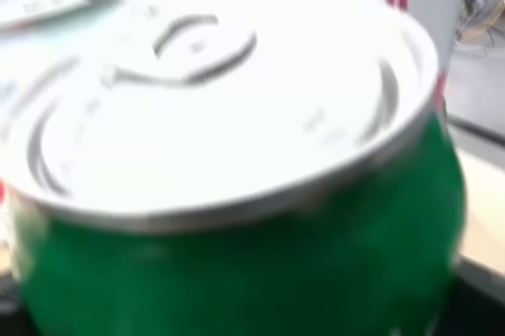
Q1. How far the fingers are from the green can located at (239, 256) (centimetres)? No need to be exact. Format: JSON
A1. {"estimate_cm": 6}

